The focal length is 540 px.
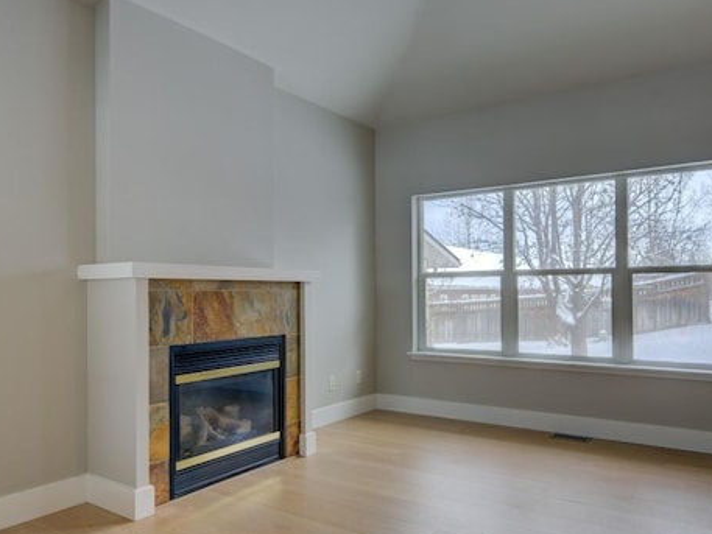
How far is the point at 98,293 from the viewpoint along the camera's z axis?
2991 mm

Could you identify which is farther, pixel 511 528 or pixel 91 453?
pixel 91 453

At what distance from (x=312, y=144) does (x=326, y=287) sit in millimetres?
1207

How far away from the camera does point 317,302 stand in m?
4.55

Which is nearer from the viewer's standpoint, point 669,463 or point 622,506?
point 622,506

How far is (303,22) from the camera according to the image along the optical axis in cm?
380

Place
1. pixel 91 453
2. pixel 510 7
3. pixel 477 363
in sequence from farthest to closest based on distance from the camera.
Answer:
pixel 477 363 > pixel 510 7 > pixel 91 453

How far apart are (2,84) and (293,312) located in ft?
6.68

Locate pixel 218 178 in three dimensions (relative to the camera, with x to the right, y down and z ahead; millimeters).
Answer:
(-901, -582, 3665)

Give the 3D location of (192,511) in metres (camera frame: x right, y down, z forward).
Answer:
(-0.84, 1.26, 2.78)

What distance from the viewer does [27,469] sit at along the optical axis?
2.78m

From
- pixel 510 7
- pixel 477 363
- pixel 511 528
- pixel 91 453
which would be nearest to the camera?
pixel 511 528

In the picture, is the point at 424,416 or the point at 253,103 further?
the point at 424,416

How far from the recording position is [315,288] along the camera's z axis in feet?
15.0

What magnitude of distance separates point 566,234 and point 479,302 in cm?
93

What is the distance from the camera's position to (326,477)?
10.6ft

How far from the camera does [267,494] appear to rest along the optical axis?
118 inches

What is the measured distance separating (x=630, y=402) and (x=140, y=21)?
407cm

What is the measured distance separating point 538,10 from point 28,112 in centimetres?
323

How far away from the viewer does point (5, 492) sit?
2.69 metres

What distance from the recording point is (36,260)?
2878 mm

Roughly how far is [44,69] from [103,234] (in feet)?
2.94

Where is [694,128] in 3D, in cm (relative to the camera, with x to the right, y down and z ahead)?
(233, -95, 367)
